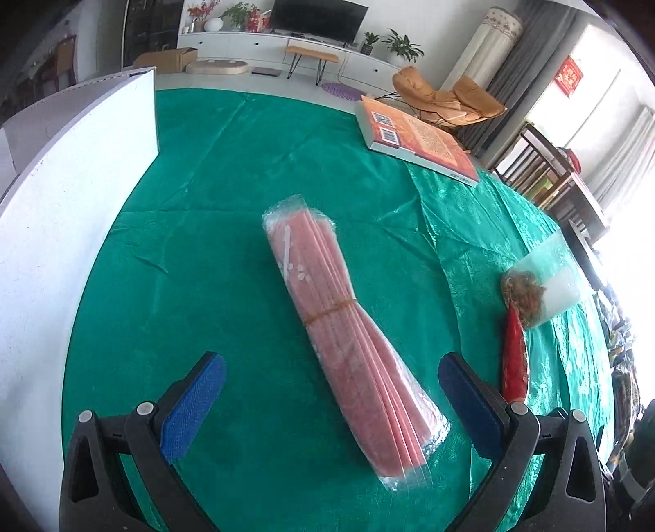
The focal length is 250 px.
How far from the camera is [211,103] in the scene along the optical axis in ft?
0.862

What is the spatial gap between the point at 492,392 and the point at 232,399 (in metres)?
0.127

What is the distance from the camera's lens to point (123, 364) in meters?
0.107

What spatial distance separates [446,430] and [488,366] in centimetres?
7.8

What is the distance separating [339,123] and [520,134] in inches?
92.70

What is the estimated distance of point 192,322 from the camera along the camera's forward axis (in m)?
0.136

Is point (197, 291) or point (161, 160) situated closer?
point (197, 291)

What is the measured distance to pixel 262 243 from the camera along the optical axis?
178 millimetres

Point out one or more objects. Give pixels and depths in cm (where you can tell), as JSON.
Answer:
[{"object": "white board", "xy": [62, 196]}, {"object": "orange book", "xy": [418, 139], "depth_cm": 32.2}, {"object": "green table", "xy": [204, 204], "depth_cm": 18.0}]

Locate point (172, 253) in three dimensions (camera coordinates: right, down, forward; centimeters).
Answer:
(-11.1, -2.0, 15.2)

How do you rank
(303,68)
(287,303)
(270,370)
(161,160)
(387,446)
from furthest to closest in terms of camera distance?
(303,68) > (161,160) > (287,303) > (270,370) > (387,446)

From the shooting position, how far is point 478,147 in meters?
1.898

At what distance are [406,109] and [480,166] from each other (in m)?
0.874

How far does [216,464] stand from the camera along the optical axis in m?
0.101

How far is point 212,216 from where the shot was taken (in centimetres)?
17.6

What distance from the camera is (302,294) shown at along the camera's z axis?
0.149 meters

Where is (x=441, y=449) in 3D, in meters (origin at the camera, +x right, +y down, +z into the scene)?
(0.080, 0.122, 0.140)

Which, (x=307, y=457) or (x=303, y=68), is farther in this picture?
(x=303, y=68)
